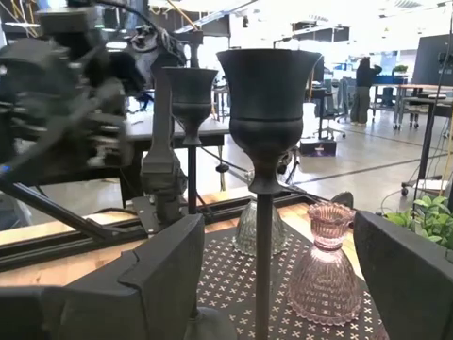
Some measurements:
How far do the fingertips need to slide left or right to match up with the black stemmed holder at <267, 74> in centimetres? left: 0.6
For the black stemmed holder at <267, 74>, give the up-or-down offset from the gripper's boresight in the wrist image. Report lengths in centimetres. up: 5.2
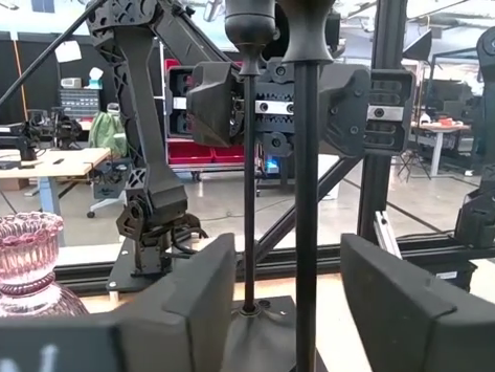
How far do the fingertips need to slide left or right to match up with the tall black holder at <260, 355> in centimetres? left: 1.0
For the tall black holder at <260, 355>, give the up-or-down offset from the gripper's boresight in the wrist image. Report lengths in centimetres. down: 10.8
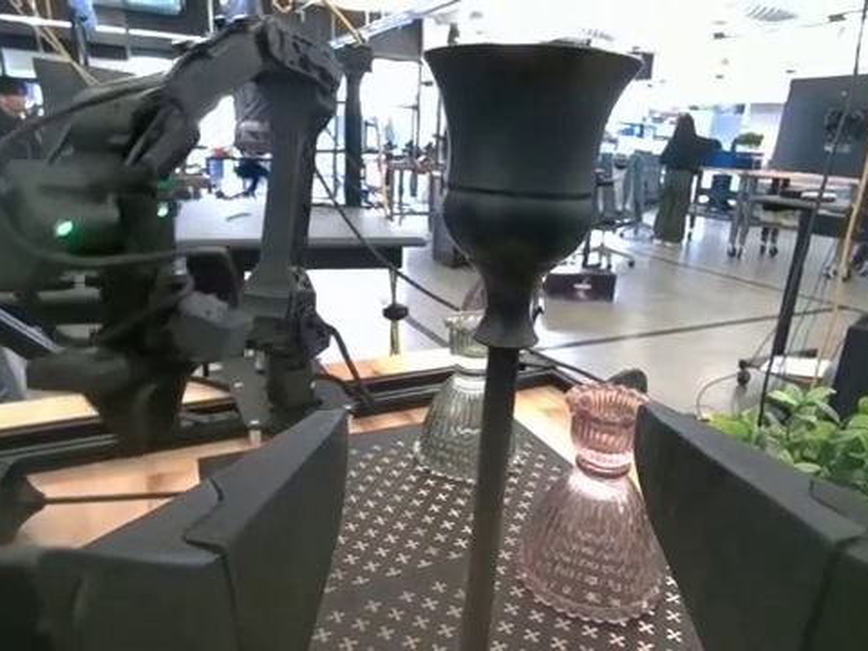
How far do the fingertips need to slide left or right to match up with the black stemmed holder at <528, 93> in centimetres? right: 0.2
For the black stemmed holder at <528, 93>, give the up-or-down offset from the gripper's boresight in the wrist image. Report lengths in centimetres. up: 5.8
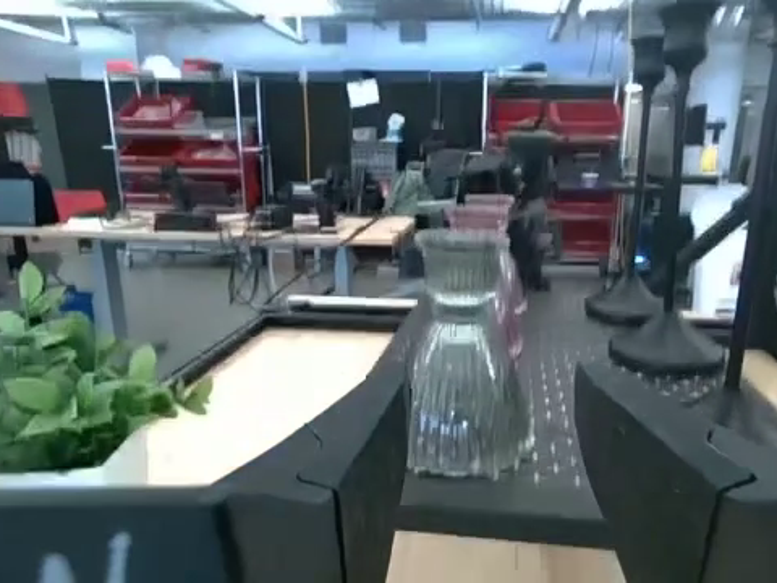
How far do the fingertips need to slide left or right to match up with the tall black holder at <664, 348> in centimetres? right: 12.9
